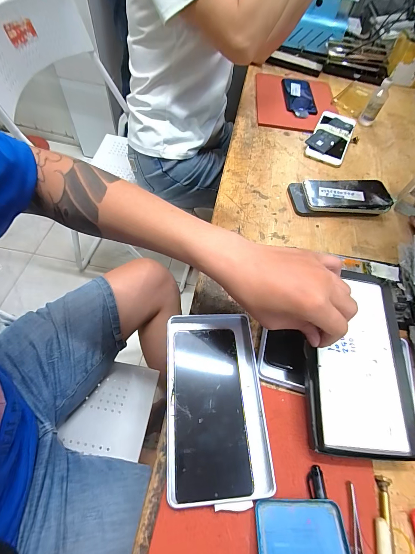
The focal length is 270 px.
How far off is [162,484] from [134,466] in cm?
25.2

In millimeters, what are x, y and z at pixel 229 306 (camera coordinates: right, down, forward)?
(30, 40, 360)

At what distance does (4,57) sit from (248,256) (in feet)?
2.476

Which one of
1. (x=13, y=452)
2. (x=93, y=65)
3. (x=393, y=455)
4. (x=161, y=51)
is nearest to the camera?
(x=393, y=455)

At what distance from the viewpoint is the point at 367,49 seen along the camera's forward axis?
0.669 metres

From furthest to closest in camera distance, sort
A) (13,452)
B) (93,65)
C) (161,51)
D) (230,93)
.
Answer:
(93,65) → (230,93) → (161,51) → (13,452)

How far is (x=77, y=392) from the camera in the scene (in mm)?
491

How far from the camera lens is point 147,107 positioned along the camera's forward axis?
641 millimetres

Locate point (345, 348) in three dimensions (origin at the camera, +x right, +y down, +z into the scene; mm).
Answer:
(156, 81, 305)

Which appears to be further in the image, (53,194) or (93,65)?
(93,65)

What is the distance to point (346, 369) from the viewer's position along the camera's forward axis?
0.968 ft

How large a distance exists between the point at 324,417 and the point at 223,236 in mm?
207

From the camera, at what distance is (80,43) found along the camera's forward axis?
72.3cm

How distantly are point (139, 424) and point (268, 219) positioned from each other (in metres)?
0.463

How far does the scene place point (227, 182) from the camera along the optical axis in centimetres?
48.3

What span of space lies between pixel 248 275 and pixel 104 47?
1420 mm

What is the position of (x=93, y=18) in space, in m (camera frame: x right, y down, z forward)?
(-0.456, -1.034, 1.079)

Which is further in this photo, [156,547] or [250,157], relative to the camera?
[250,157]

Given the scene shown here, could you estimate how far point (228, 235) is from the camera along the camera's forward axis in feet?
0.889

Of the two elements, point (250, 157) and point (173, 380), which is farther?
point (250, 157)

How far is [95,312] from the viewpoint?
1.708ft

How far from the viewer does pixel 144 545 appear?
0.235m

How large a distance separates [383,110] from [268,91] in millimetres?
274
